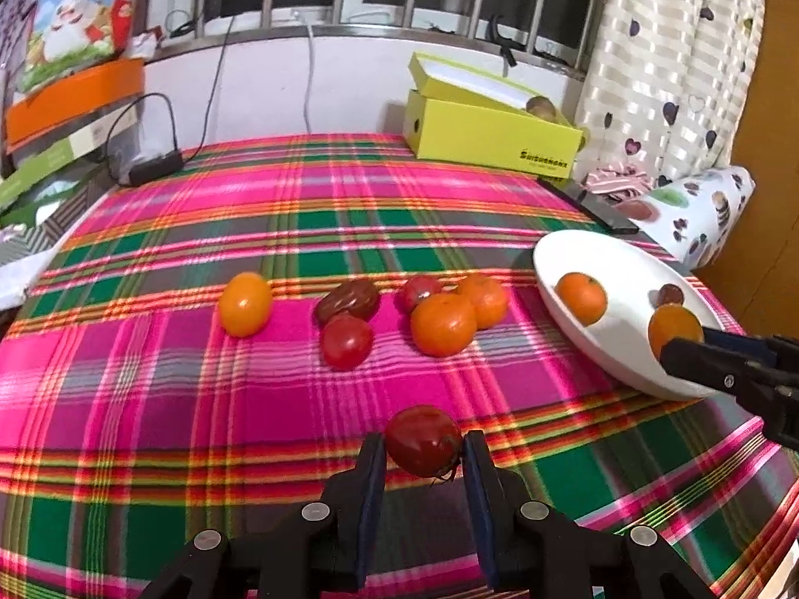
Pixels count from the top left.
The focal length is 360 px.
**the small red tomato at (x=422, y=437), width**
roughly 2.5 cm

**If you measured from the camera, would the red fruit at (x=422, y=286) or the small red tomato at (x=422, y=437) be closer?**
the small red tomato

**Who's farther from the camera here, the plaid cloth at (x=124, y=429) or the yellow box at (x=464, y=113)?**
the yellow box

